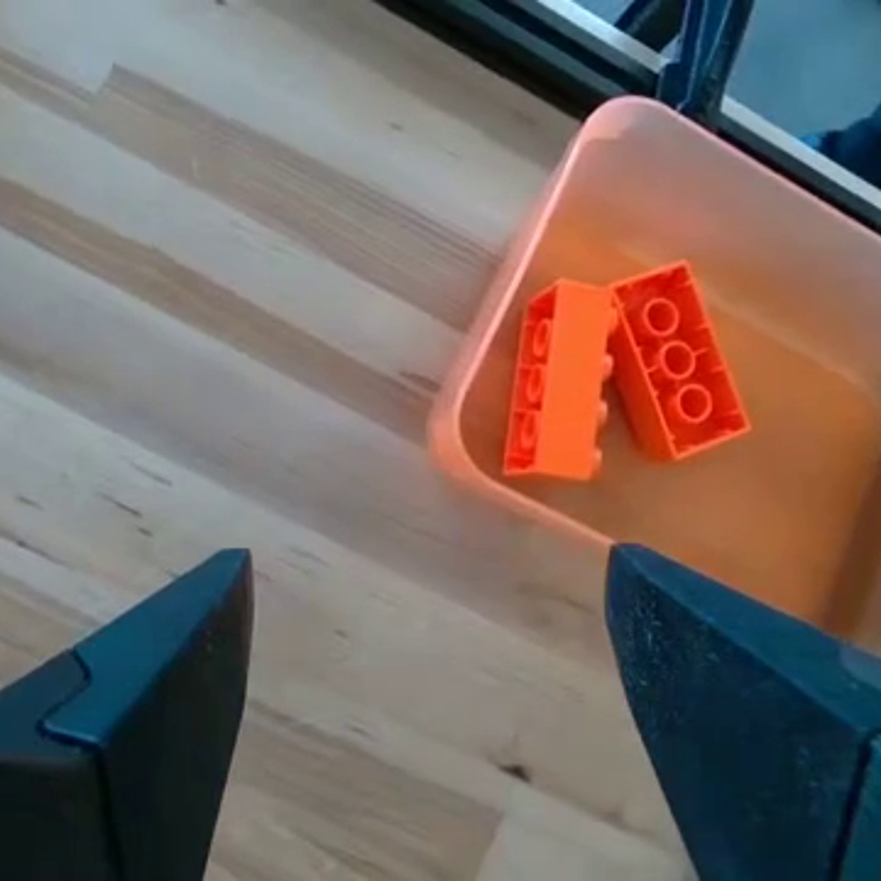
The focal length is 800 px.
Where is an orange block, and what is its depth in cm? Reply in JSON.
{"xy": [573, 316], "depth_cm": 26.2}
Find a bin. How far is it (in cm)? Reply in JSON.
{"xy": [862, 512], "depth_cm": 31.1}
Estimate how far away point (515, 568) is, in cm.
28.7
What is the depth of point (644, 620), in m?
0.093
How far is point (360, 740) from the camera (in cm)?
27.2
